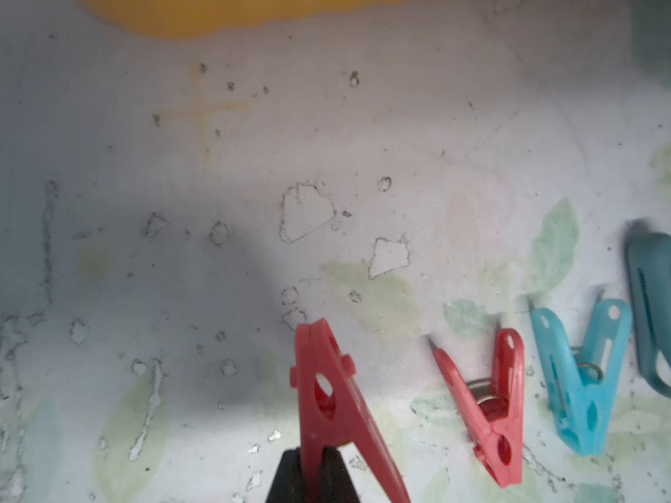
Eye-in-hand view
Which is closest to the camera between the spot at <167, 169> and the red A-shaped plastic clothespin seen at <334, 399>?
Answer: Should be the red A-shaped plastic clothespin seen at <334, 399>.
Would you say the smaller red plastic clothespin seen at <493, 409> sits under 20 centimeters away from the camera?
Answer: Yes
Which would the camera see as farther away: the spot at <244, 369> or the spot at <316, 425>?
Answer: The spot at <244, 369> is more distant.
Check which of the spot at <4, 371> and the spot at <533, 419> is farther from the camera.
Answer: Probably the spot at <533, 419>.
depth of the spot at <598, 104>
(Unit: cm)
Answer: About 13 centimeters.
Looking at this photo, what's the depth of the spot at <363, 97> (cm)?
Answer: About 12 centimeters from the camera.
